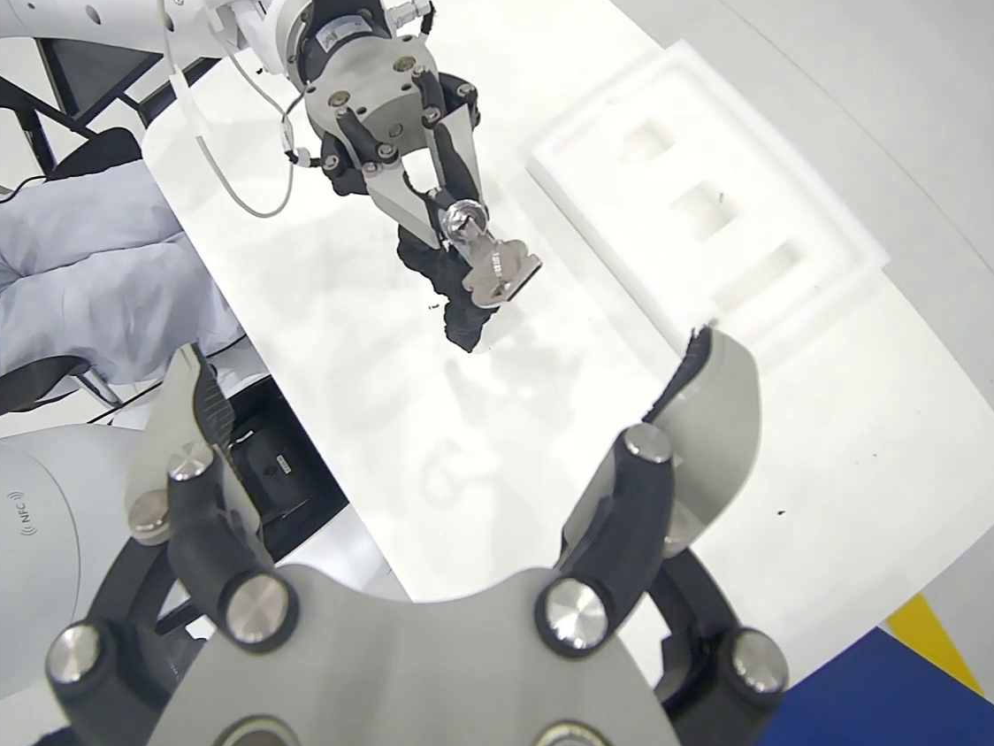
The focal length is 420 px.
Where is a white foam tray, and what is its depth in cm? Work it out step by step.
Position in the image: (691, 199)
Endpoints: (599, 91), (811, 337)
Span in pixels = sqrt((811 - 599)^2 + (337 - 91)^2) = 325 px
Physical span: about 33.8 cm
Depth = focal length * physical span / span in pixels = 420 * 33.8 / 325 = 43.7 cm
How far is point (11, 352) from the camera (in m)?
0.609
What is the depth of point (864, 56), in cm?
95.9
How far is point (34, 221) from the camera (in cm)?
64.0
